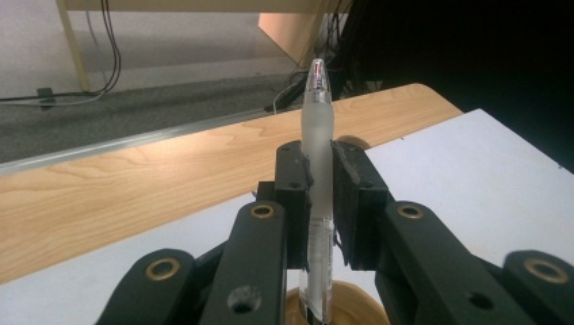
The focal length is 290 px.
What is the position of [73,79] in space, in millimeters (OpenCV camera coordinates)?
(-887, -347, 1211)

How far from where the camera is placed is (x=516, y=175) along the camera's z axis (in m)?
0.35

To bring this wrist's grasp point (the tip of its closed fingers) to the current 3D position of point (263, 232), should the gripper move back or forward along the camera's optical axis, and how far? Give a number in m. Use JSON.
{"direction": "back", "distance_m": 0.045}

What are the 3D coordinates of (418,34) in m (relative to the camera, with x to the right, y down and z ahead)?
(0.420, -0.409, 0.931)

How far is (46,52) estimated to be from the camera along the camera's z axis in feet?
4.24

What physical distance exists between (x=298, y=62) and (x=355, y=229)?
175.7 cm

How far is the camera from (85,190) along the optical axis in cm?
22.8

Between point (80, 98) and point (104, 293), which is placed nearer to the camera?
point (104, 293)

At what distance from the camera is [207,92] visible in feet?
4.48

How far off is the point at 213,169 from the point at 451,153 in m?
0.27

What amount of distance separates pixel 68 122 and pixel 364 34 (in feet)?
3.84

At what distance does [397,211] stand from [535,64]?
82.8 centimetres

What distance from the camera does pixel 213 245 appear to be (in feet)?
0.67

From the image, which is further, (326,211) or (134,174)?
(134,174)

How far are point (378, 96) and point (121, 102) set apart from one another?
43.99 inches

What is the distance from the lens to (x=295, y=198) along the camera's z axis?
0.257 ft

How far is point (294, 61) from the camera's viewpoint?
1.76 m

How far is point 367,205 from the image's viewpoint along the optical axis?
77mm

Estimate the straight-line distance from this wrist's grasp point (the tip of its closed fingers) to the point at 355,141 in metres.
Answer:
0.25

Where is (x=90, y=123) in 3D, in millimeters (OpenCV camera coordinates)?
(-726, -143, 1075)

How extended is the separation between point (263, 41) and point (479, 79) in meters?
1.39

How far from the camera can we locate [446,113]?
0.45 meters

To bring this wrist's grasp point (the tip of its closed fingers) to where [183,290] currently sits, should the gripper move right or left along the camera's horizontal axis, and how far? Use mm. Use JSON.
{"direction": "left", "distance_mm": 29}

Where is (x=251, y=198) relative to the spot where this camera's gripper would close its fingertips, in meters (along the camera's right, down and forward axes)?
(-0.038, 0.026, 0.122)

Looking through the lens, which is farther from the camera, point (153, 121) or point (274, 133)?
point (153, 121)

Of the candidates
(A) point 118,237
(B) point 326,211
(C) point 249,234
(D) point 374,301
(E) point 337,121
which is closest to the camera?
(C) point 249,234

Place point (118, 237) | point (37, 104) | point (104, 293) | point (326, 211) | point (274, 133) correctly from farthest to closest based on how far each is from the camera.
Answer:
point (37, 104), point (274, 133), point (118, 237), point (104, 293), point (326, 211)
